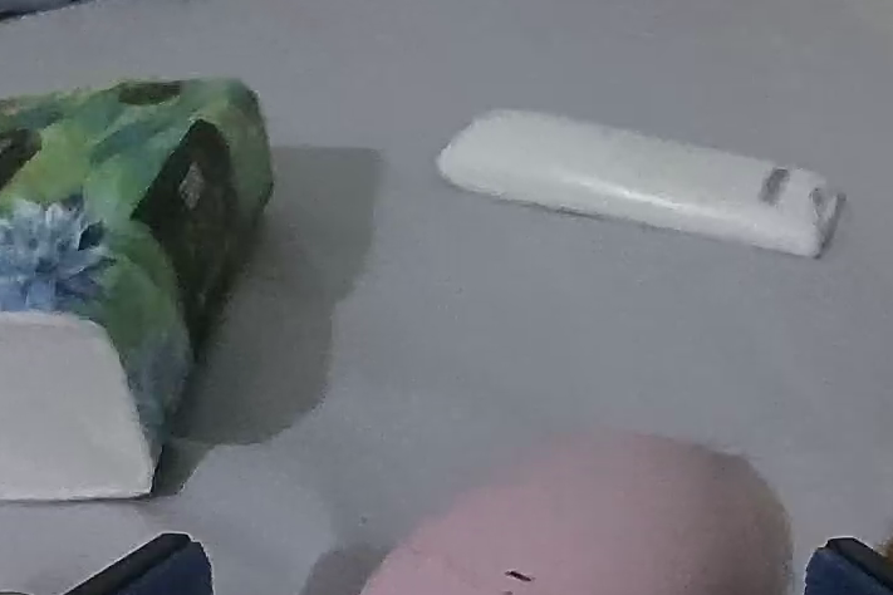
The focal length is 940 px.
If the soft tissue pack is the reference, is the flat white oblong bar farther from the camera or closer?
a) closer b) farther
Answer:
b
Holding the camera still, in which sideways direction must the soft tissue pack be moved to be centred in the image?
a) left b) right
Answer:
b
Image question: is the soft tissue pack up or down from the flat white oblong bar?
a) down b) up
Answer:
a
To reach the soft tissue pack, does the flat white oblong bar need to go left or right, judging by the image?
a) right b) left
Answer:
b
